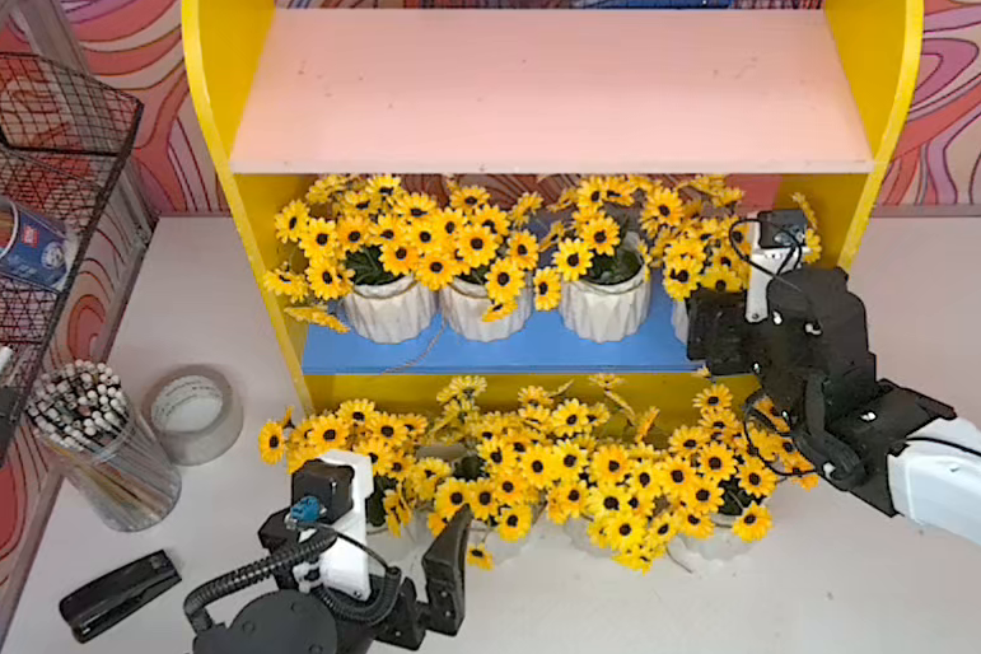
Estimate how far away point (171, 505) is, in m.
0.954
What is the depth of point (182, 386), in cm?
102.5
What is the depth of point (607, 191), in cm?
81.6
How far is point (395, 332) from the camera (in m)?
0.903
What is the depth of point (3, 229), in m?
0.745
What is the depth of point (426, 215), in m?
0.816
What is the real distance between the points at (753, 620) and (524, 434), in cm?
30.2
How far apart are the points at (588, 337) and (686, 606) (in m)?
0.279
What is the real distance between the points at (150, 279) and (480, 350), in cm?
51.6
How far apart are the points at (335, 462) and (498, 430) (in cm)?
30.8
